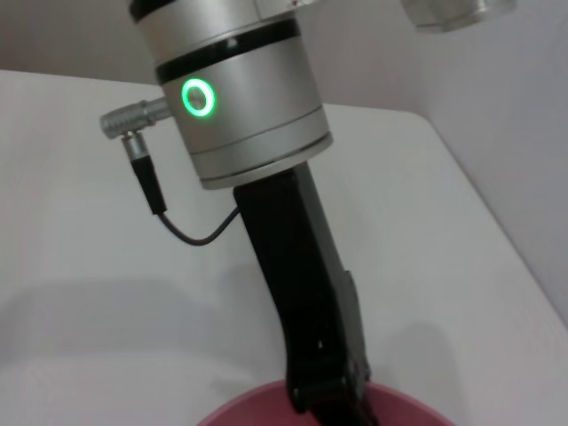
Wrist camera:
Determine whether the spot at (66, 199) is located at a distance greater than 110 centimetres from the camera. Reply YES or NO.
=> NO
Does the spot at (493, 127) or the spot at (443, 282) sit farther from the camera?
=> spot at (493, 127)
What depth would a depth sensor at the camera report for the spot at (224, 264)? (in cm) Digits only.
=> 44.5
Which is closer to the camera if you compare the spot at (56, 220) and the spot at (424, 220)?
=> spot at (56, 220)
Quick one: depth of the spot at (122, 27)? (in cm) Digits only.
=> 74.3
